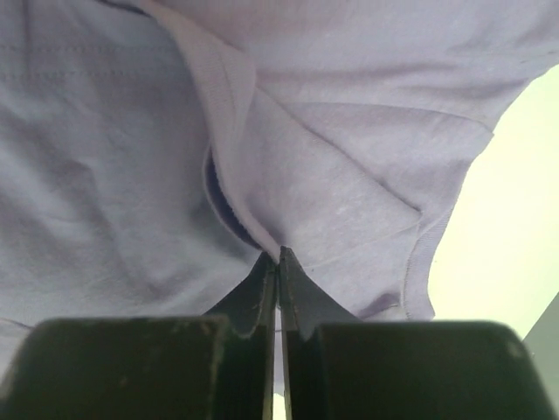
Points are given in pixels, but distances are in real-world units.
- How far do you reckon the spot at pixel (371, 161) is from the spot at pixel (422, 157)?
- ~2.8 cm
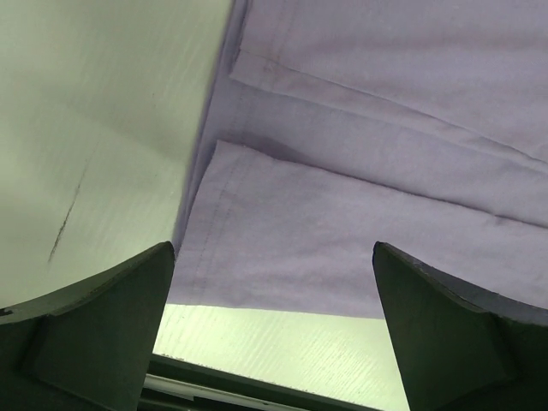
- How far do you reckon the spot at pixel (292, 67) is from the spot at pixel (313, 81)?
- ~1.3 cm
